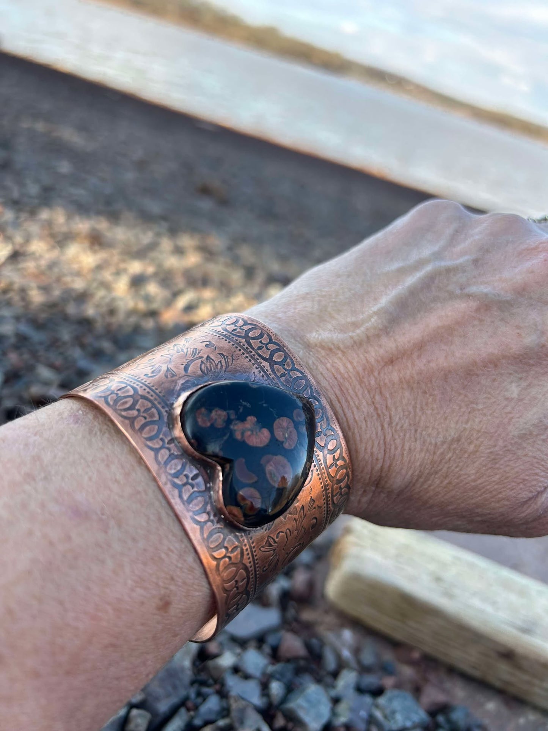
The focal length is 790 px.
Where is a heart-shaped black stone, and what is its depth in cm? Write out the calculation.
Location: (252, 445)
Endpoints: (220, 381), (286, 510)
Size in pixels = sqrt((286 - 220)^2 + (510 - 381)^2) = 145 px
Actual size: about 3.6 cm
Distance = focal length * actual size / size in pixels = 790 * 3.6 / 145 = 19.6 cm
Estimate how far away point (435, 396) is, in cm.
24.6
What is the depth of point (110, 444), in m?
0.197
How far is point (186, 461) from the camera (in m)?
0.194
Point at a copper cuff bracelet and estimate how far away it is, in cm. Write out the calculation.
Location: (233, 450)
Endpoints: (182, 334), (283, 566)
Size in pixels = sqrt((283 - 182)^2 + (566 - 334)^2) = 253 px
Actual size: about 6.4 cm
Distance = focal length * actual size / size in pixels = 790 * 6.4 / 253 = 20.0 cm
